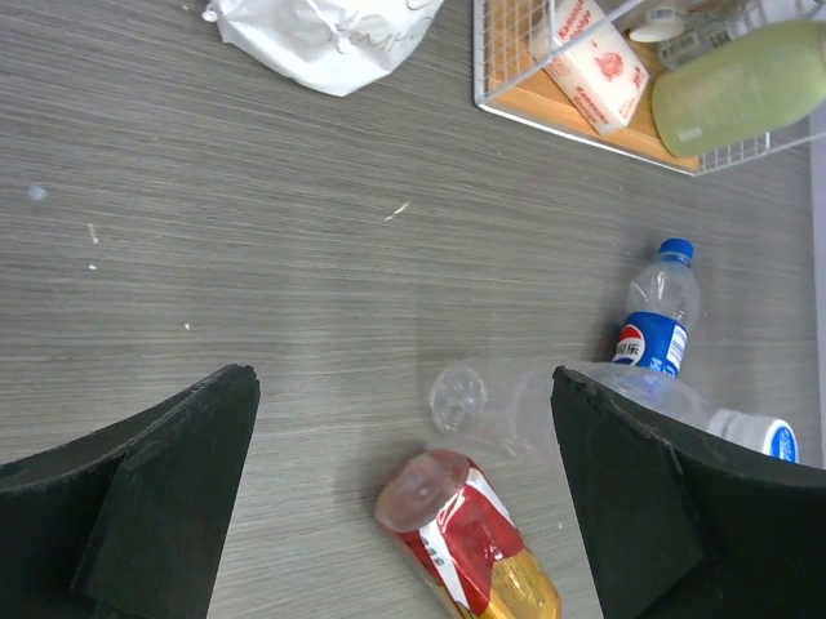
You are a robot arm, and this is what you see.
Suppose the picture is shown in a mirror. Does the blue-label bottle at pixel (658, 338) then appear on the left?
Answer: yes
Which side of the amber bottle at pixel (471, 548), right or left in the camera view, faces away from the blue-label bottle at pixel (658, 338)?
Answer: left
